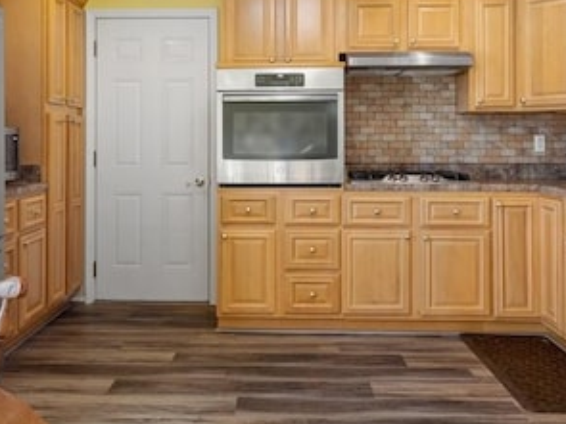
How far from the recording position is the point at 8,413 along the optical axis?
936 millimetres

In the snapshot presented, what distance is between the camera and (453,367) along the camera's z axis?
3219mm

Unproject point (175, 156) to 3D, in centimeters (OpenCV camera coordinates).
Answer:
(-78, -41, 427)

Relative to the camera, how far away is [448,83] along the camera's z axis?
4.12 meters

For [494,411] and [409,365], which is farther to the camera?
[409,365]

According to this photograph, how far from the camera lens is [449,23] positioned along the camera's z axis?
12.3 feet

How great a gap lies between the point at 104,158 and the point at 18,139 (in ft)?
2.66

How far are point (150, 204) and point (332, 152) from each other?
1465 millimetres

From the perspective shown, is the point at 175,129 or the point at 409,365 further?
the point at 175,129

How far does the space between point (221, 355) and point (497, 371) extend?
4.72 ft

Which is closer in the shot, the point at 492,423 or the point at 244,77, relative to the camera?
the point at 492,423

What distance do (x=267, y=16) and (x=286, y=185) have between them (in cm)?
106

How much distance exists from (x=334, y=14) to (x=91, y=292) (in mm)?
2604

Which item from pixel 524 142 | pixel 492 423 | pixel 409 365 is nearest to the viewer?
pixel 492 423

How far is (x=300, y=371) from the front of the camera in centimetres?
315

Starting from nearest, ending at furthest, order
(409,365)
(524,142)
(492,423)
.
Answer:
(492,423) < (409,365) < (524,142)

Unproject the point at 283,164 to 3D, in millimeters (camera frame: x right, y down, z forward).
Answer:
(-3, -305, 3654)

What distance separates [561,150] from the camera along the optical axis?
4.14m

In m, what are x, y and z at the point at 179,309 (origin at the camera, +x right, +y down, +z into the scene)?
(-0.73, 0.66, 4.23)

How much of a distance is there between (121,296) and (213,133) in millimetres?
1363

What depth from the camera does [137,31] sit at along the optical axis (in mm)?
4163

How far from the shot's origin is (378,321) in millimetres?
3729

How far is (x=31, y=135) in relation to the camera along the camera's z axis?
3.60 m
